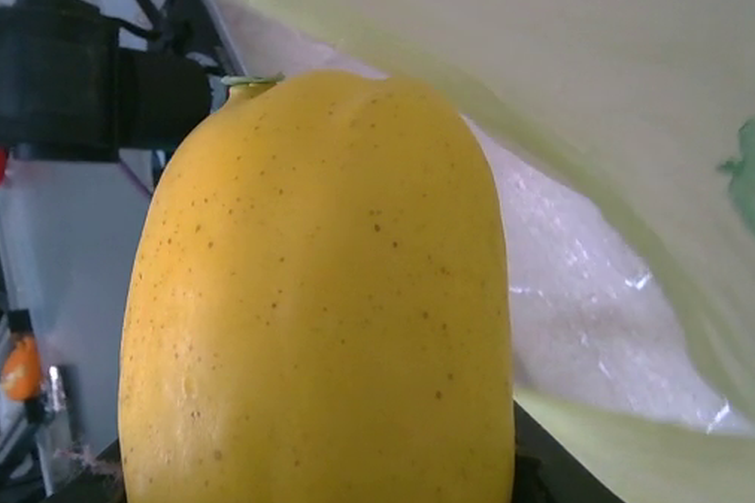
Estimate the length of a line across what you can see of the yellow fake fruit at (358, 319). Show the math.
Actual span ≈ 4.9 cm
Opposite edges: (126, 319), (508, 319)
Apparent span = 508 - 126 = 382 px
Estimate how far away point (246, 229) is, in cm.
6.7
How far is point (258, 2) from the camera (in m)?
0.364
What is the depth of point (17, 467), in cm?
79.4
